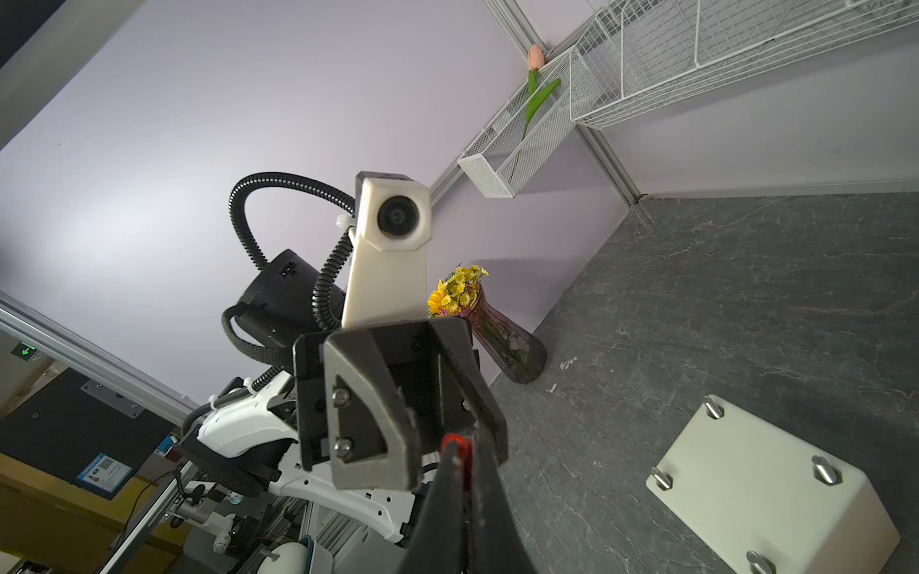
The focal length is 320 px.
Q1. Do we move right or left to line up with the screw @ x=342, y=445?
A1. Left

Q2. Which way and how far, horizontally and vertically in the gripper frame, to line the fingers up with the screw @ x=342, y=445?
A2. Left by 4.7 centimeters, down by 2.2 centimeters

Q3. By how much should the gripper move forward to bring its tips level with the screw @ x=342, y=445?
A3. Around 2.2 centimeters

